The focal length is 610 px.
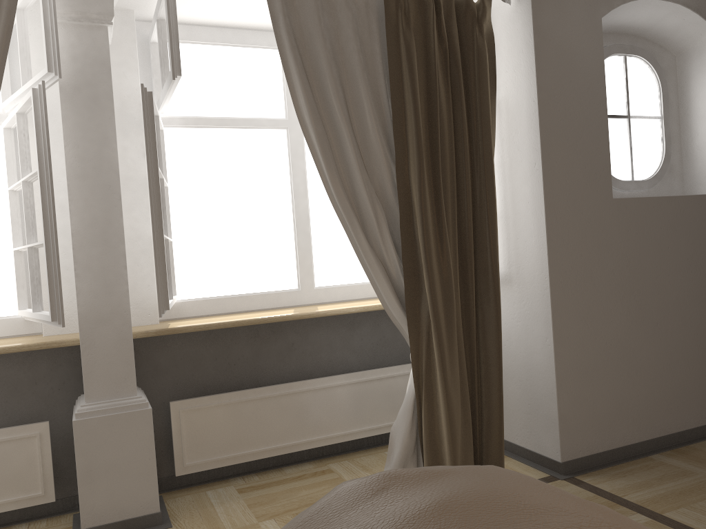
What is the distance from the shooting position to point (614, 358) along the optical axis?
2.90 metres

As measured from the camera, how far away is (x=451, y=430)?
2532mm

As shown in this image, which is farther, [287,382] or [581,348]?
[287,382]

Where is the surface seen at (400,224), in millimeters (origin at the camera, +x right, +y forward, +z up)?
(199, 2579, 170)

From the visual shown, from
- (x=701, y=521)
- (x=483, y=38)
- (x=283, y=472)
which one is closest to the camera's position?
(x=701, y=521)

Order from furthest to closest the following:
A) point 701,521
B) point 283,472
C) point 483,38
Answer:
point 283,472
point 483,38
point 701,521

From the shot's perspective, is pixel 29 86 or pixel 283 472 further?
pixel 283 472

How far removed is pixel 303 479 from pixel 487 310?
120 centimetres

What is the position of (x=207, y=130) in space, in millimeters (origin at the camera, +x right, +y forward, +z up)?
(-766, 3211, 704)

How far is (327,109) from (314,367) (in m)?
1.39

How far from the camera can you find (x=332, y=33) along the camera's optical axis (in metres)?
2.55

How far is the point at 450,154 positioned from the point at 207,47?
145cm

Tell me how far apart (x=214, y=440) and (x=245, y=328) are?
22.1 inches

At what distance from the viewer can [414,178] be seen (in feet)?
8.36

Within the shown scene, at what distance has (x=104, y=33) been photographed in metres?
2.51

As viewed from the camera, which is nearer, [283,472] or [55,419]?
[55,419]

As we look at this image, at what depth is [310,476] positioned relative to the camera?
9.80ft

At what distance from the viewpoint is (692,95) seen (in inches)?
132

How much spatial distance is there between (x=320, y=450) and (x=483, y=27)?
225 centimetres

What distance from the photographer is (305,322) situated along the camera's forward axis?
3236 mm

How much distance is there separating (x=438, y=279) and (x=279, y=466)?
53.1 inches

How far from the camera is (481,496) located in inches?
17.9

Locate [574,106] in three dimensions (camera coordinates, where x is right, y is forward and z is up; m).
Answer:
(1.02, 2.82, 0.73)
